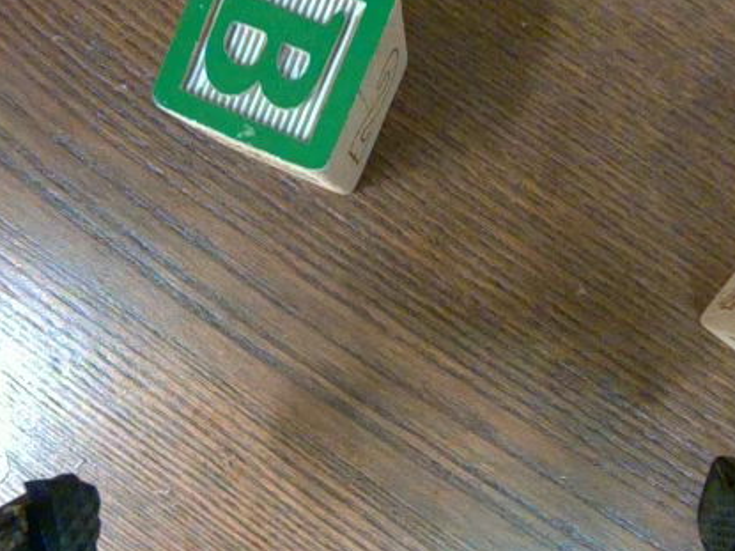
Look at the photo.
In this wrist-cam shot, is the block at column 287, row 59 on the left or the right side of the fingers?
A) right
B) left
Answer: B
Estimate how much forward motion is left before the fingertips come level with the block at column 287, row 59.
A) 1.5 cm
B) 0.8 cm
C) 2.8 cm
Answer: C
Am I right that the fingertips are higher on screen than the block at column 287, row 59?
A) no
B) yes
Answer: A
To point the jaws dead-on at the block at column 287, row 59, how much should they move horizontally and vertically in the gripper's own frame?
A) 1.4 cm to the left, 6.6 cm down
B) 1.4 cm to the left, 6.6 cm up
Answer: B
